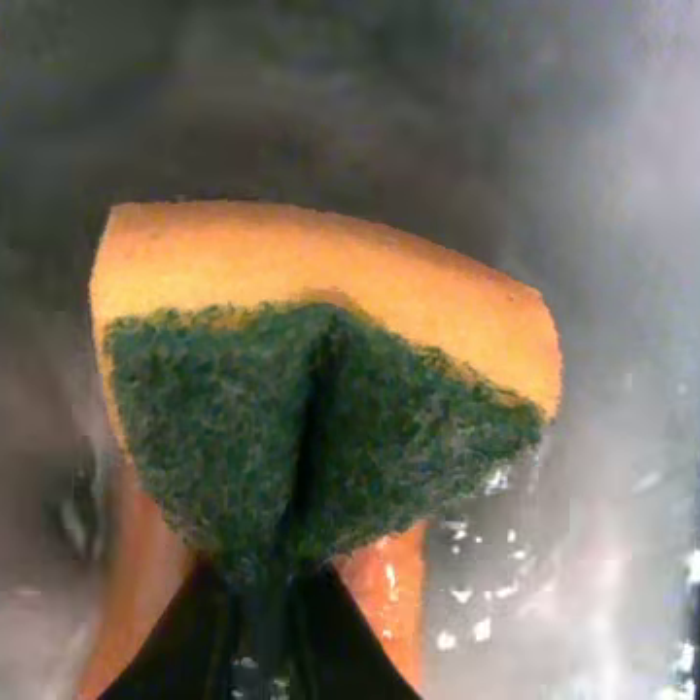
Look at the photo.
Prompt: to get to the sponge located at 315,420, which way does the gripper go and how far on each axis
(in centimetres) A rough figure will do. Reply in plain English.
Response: 1 cm right, 3 cm up and 1 cm back to reach the sponge located at 315,420.

